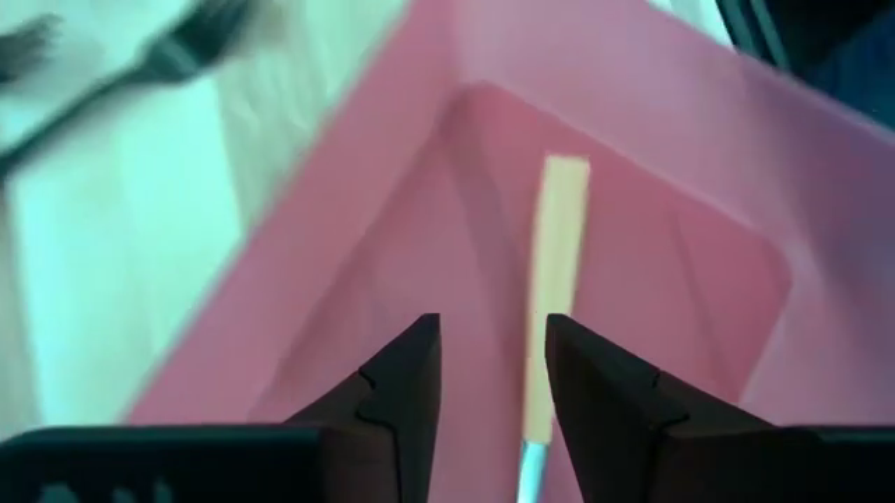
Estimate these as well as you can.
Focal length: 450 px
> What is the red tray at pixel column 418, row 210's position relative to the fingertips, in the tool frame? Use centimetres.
2.4 to the left, then 0.8 up, then 9.1 forward
